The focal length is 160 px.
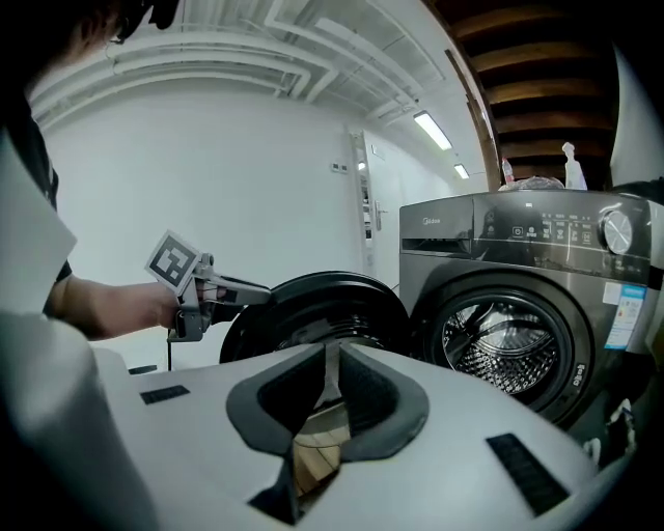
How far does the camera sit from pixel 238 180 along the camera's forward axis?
3.141 feet

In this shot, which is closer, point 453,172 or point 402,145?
point 402,145

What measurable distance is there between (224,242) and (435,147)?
3.913m

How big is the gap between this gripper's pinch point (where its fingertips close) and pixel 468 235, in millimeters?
340

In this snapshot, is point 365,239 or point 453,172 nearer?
point 365,239

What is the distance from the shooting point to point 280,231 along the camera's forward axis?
1197 mm

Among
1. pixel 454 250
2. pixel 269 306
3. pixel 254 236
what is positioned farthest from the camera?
pixel 254 236

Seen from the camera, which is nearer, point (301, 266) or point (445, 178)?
point (301, 266)

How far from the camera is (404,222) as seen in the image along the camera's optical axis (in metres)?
0.405

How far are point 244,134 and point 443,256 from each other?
4.932 feet

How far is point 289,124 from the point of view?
42.94 inches

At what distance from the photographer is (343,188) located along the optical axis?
4.908 feet

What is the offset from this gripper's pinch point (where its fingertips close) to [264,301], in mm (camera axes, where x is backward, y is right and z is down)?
(-139, -108, 5)

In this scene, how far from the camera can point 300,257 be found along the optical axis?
132.0 centimetres

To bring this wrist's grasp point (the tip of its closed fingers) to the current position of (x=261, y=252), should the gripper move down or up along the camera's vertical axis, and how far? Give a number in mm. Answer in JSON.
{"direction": "up", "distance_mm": 160}

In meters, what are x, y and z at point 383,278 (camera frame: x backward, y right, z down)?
(-1.830, 0.607, 0.144)

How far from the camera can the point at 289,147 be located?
3.713 ft

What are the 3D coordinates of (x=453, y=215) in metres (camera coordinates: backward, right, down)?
(-0.278, 0.259, -0.110)

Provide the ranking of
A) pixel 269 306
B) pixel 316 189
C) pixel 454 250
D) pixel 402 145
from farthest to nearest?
pixel 402 145
pixel 316 189
pixel 454 250
pixel 269 306

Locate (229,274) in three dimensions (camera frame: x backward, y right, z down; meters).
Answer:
(-1.011, -0.743, 0.056)

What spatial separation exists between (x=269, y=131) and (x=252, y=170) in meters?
0.405

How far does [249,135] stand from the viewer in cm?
93.0

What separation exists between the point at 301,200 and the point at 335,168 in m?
0.532

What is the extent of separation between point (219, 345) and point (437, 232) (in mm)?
1438

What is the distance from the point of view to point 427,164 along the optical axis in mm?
2609

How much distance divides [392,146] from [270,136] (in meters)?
1.777

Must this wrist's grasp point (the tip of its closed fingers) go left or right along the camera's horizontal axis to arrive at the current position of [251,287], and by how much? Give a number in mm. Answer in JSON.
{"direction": "left", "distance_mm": 125}
